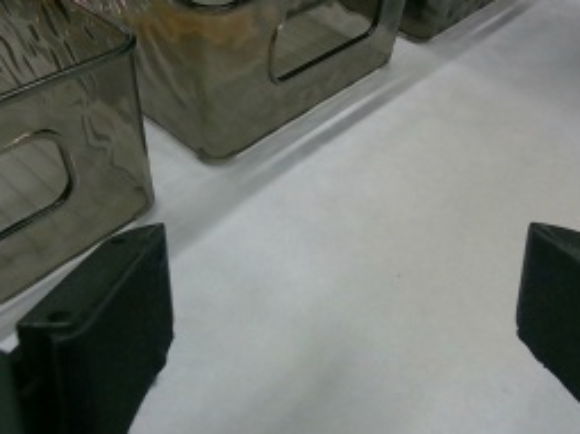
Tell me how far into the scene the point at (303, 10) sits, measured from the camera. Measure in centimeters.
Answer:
21.3 cm
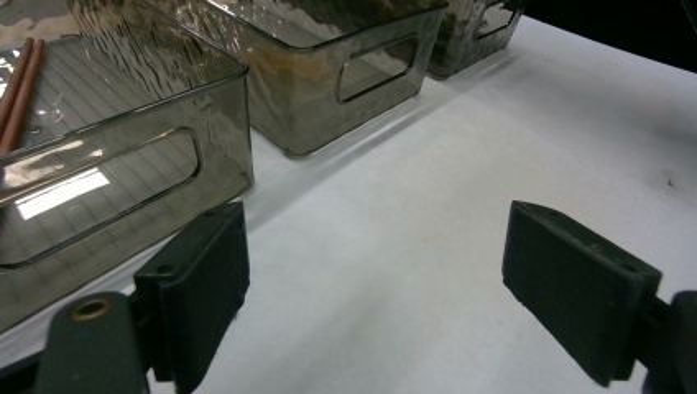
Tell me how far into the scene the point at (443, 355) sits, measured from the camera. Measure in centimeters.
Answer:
16.0 cm
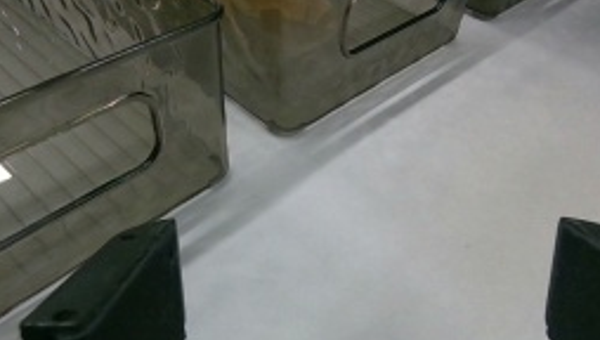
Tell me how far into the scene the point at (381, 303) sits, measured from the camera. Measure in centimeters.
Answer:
18.4 cm
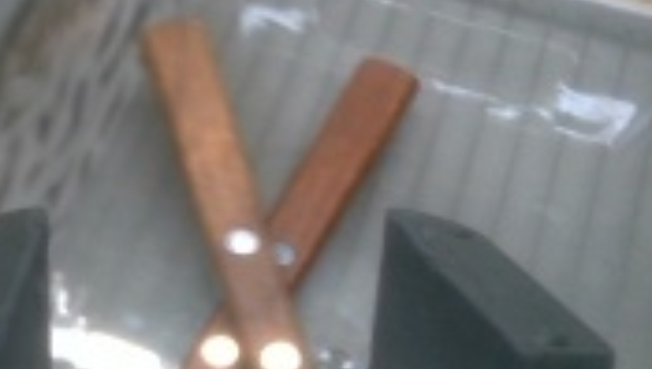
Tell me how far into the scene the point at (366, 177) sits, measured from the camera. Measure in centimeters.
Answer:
21.0 cm
